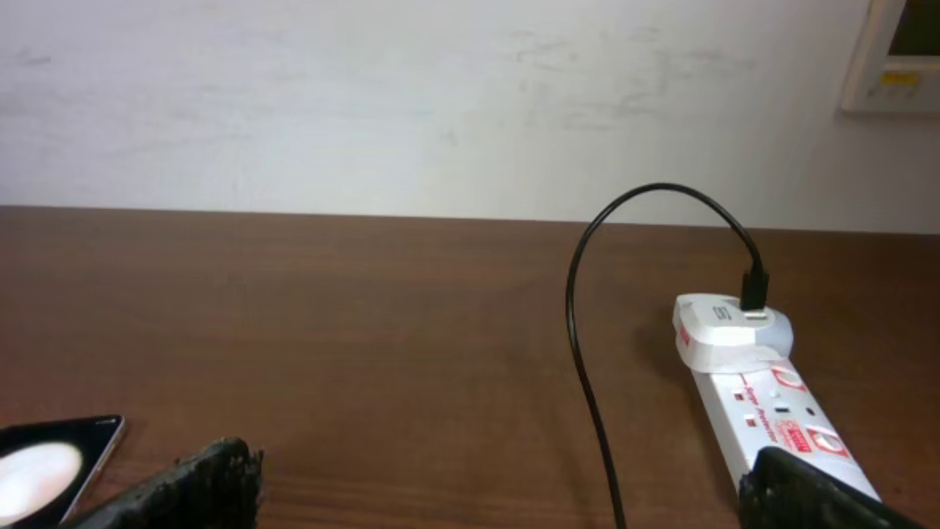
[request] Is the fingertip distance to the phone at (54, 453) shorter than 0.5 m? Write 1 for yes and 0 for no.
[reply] 1
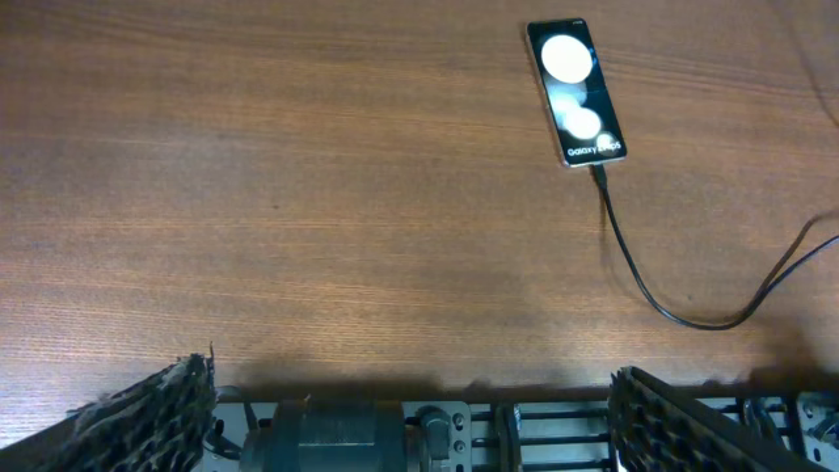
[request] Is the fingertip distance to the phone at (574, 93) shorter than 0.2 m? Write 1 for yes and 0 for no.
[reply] 0
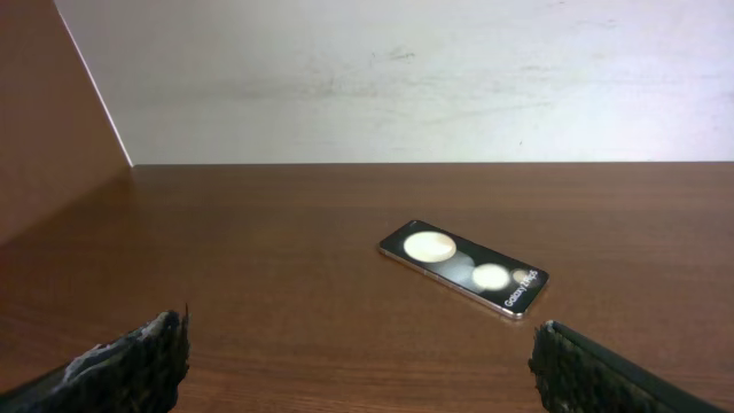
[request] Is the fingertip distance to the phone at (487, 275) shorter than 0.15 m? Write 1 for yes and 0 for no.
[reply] 0
